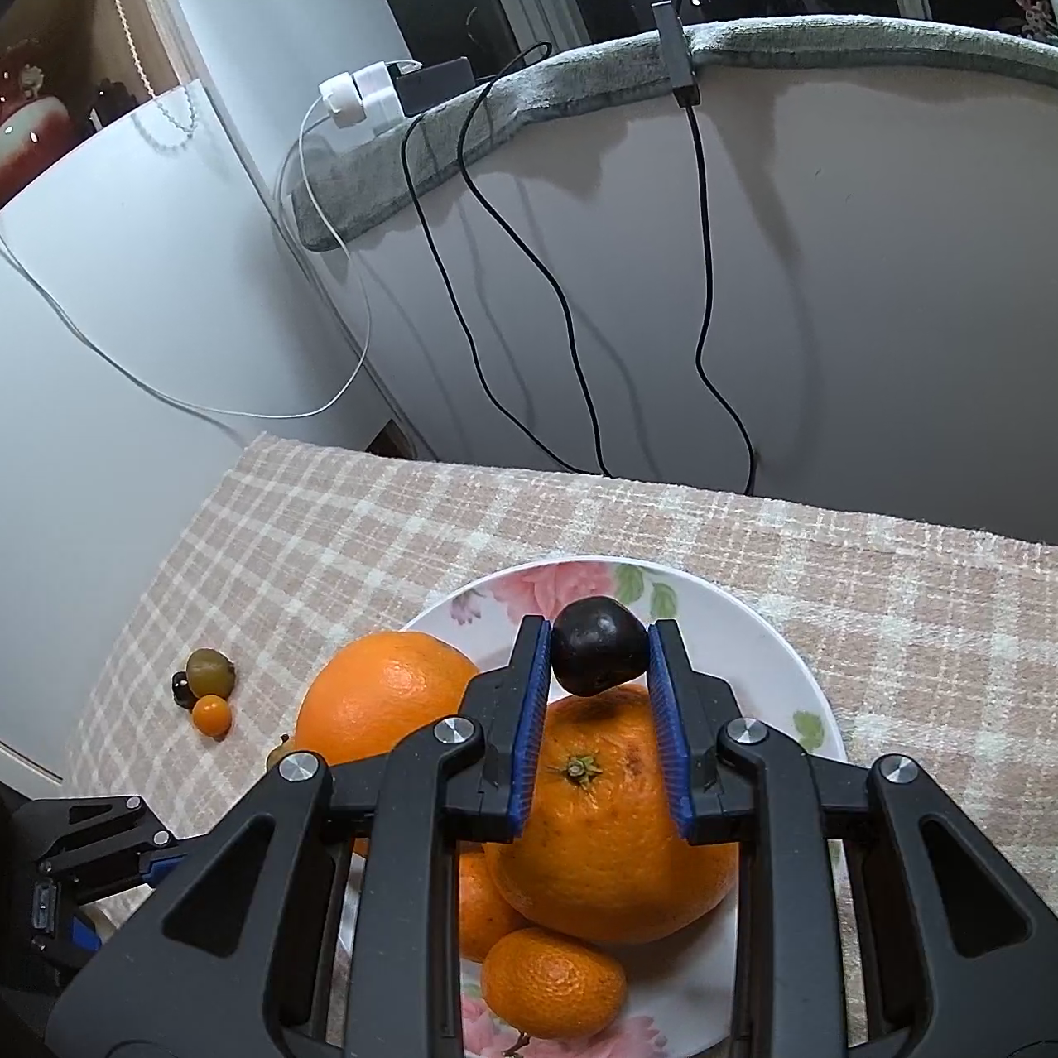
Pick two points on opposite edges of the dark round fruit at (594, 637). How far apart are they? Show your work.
Physical span ≈ 2.2 cm
Edges: (579, 600), (614, 686)
Span in the image = √((614 - 579)² + (686 - 600)²) = 93 px
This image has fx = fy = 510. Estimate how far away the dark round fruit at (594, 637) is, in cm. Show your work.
Depth = focal length × physical span / span in the image = 510 × 2.2 / 93 = 12.1 cm
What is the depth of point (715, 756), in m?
0.075
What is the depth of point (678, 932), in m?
0.108
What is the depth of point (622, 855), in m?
0.090
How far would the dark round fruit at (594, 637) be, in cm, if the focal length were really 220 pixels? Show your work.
Depth = focal length × physical span / span in the image = 220 × 2.2 / 93 = 5.2 cm
